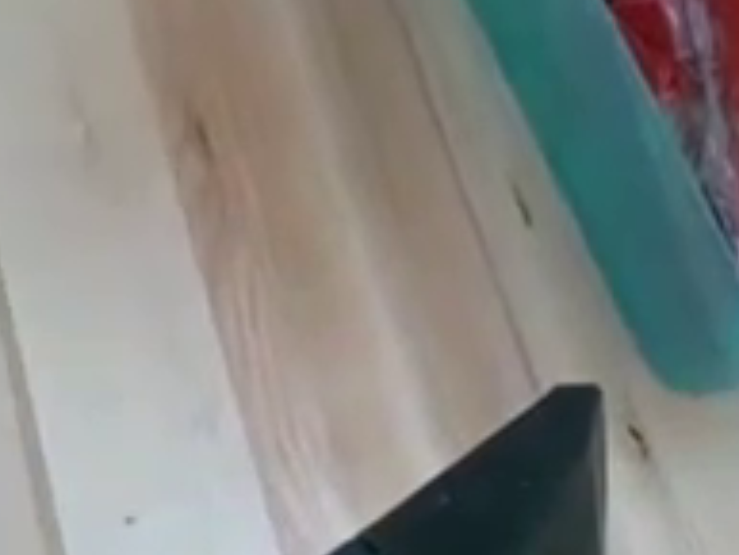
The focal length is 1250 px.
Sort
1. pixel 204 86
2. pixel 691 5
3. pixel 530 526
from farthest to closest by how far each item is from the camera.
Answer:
pixel 204 86 → pixel 691 5 → pixel 530 526

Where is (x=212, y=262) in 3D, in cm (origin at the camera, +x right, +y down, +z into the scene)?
(-3.7, -0.4, 33.7)

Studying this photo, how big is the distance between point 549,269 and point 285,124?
84 millimetres

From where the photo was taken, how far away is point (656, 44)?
0.321m

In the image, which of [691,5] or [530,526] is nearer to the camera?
[530,526]

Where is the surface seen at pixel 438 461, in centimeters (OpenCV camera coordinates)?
(1.9, 4.7, 32.6)

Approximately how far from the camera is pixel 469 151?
1.224 feet

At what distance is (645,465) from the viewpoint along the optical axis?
0.339m

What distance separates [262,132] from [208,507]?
106mm

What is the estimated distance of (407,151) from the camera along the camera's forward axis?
36.7cm

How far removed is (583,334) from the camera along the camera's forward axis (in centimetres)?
35.3

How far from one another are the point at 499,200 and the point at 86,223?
0.110 metres

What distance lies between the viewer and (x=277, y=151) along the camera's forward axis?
35.6 centimetres

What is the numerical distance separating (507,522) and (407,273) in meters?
0.271

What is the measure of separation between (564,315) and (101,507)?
0.427 ft

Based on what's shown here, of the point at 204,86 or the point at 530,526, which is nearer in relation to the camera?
the point at 530,526

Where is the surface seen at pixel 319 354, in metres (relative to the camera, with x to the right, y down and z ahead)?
(-0.011, 0.019, 0.332)

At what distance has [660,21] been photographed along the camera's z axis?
320 millimetres

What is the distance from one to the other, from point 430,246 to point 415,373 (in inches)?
1.53

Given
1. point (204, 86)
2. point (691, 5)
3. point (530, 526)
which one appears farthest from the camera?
point (204, 86)

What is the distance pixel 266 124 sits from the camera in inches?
14.15

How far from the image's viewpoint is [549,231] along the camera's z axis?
36.8cm
